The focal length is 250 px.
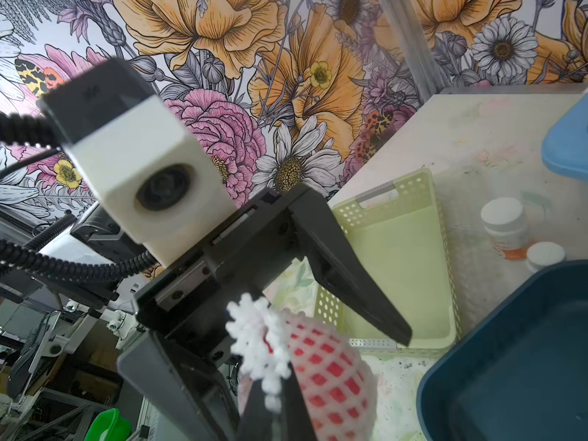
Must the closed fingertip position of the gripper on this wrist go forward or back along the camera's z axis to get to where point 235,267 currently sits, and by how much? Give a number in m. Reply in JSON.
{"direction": "forward", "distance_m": 0.046}

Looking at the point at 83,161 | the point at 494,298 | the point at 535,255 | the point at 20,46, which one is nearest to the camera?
the point at 83,161

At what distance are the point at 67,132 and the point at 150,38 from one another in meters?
0.621

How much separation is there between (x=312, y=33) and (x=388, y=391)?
2.316ft

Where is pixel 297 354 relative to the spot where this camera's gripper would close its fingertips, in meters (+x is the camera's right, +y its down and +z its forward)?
(0.008, -0.004, 0.005)

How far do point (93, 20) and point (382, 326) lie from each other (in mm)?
721

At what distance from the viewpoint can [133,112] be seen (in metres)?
0.075

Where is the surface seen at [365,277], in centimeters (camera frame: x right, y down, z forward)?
(3.4, 2.6, 12.3)

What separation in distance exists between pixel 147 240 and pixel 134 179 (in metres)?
0.034

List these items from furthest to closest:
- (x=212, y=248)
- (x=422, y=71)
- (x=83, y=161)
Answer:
(x=422, y=71) > (x=212, y=248) > (x=83, y=161)

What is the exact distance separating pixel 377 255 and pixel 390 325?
0.416 metres

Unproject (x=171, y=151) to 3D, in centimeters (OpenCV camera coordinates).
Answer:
(-4.1, -2.1, 8.0)

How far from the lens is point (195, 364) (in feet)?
0.413

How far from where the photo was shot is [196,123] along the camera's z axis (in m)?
0.613

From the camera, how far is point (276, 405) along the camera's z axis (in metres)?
0.067

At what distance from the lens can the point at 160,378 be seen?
10.2cm

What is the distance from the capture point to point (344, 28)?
634 millimetres

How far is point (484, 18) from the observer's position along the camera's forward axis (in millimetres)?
534

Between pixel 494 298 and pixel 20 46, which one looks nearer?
pixel 494 298

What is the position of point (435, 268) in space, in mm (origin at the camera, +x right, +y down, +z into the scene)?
(233, 76, 427)

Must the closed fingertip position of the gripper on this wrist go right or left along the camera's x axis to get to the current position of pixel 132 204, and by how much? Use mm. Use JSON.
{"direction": "left", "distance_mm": 51}

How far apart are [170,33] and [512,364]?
0.783 m

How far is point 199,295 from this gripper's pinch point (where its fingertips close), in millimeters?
72

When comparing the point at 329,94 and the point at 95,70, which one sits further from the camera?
the point at 329,94

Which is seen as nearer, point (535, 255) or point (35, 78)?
point (535, 255)

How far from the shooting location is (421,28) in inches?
25.67

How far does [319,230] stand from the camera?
0.134 m
